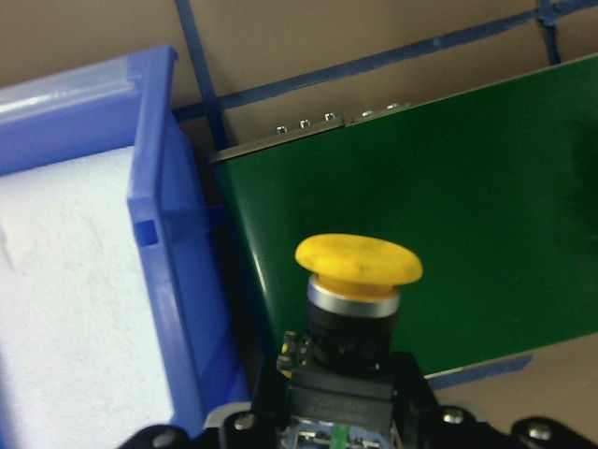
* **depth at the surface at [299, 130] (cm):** 24.0
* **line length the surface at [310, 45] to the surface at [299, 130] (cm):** 9.7
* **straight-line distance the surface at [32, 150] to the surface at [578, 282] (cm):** 33.2
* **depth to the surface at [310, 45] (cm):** 30.3
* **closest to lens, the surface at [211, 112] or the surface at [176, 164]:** surface at [176, 164]
